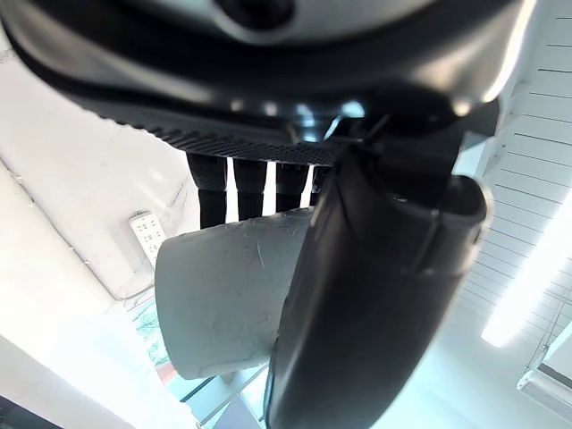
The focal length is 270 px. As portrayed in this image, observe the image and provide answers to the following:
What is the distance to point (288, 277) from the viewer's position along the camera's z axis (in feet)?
0.32

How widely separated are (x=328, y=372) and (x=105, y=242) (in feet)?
2.85

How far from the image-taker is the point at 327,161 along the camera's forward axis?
0.285 feet

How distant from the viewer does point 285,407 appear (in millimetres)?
71

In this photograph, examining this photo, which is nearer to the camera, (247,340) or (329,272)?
(329,272)

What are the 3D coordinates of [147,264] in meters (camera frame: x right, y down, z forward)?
(-0.474, 0.122, 0.850)

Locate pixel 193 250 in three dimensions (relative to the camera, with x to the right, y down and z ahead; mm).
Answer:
(-40, 10, 104)

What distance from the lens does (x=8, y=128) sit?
0.53m

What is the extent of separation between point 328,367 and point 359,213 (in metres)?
0.04

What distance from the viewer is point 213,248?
0.339 feet

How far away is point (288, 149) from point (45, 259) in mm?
852

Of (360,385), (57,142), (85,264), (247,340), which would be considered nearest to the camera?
(360,385)

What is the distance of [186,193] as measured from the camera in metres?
0.84

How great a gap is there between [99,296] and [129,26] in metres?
0.94

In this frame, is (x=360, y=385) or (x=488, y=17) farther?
(x=360, y=385)

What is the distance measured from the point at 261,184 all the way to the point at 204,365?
83 mm

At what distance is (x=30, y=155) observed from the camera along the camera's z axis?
57.1 centimetres

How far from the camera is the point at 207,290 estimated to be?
0.10 meters

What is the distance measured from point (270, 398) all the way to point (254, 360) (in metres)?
0.02

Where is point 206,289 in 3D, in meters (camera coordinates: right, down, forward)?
(-0.033, 0.023, 0.097)

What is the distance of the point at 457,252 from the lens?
0.05 metres

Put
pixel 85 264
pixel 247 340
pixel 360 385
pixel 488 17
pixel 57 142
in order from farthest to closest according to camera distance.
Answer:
pixel 85 264, pixel 57 142, pixel 247 340, pixel 360 385, pixel 488 17

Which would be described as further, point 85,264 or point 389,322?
point 85,264
